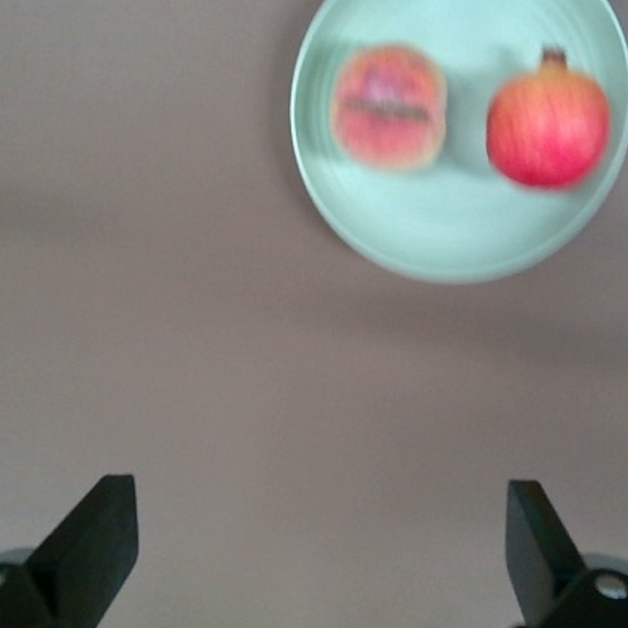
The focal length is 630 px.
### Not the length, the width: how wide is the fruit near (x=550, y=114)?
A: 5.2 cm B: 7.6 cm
B

